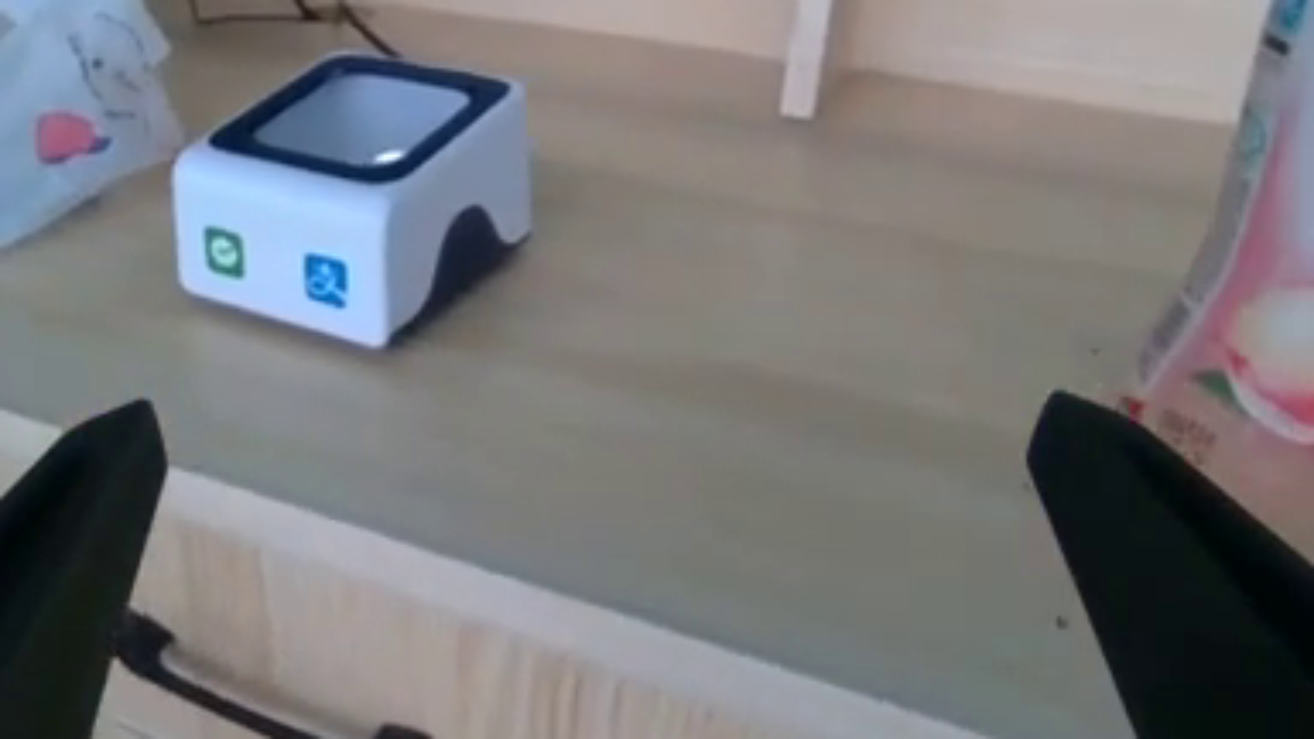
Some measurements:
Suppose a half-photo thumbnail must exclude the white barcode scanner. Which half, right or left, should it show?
Right.
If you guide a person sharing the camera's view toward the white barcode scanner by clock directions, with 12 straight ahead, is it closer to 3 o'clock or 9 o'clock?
9 o'clock.
